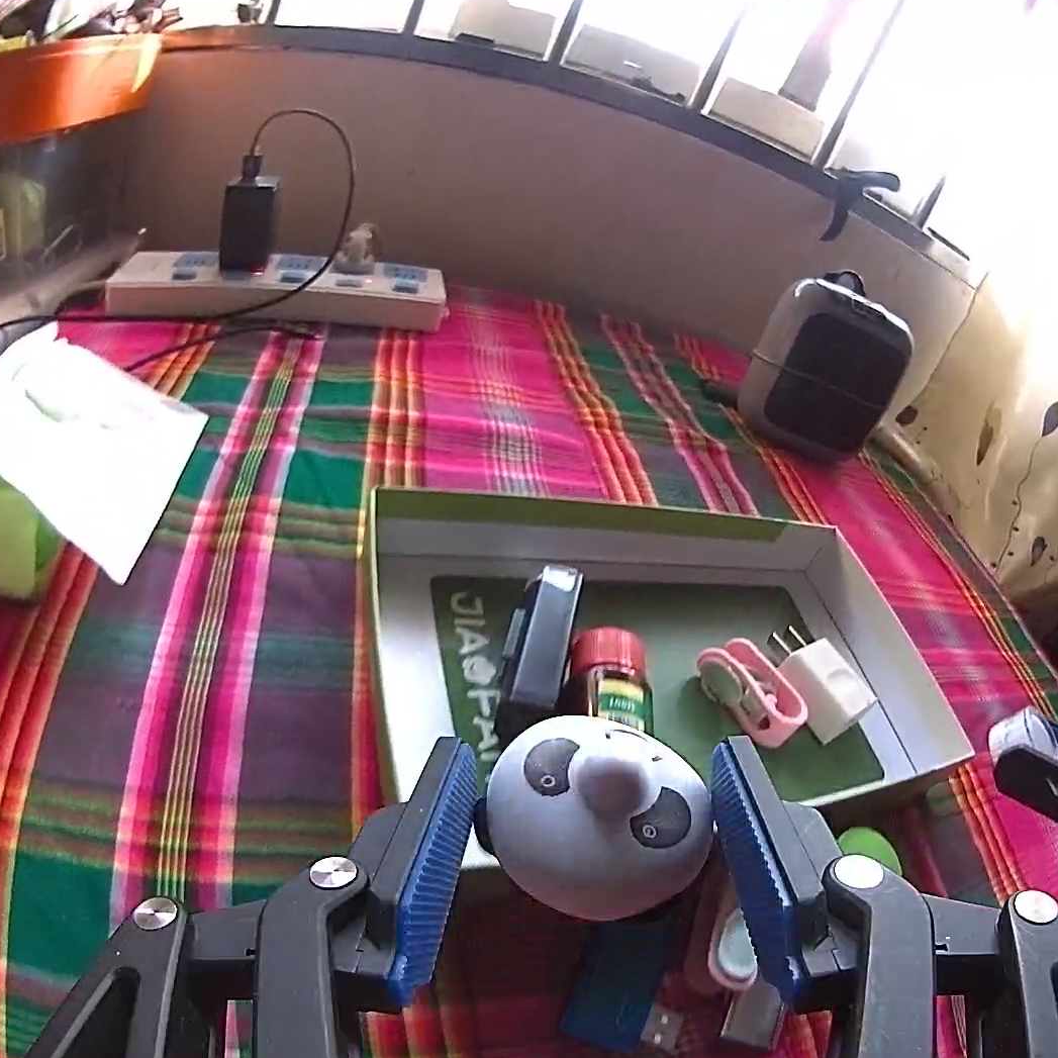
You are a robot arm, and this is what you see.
Operator: On which side should I place a label so it sits over the pink clip, right or left?
Robot: right
Operator: Does the pink clip fall short of being as close to the camera as the white panda-face toy?
Robot: yes
Operator: If a fog effect that thickens with distance were added to this image, which of the pink clip or the white panda-face toy would stay more clearly visible?
Robot: the white panda-face toy
